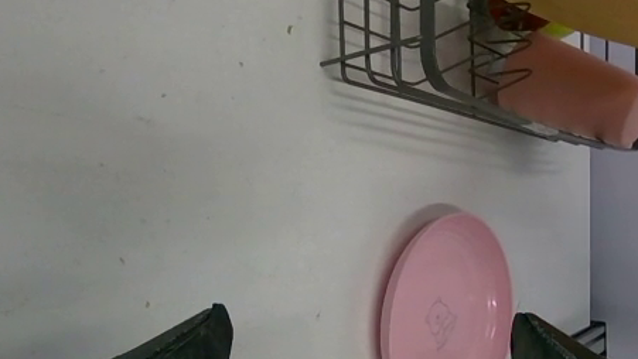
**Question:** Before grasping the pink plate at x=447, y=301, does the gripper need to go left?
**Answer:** no

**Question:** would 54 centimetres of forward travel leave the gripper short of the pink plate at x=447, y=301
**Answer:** no

